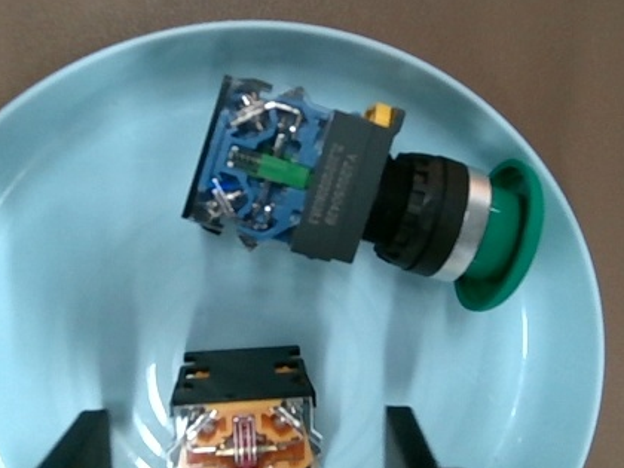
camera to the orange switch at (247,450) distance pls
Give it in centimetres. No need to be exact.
14 centimetres
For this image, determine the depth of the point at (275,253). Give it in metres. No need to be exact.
0.16 metres
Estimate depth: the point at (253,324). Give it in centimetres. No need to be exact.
16 centimetres
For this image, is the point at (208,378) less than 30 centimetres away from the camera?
yes
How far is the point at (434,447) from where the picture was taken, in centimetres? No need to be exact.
18 centimetres
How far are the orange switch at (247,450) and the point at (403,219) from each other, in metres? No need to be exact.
0.07 metres
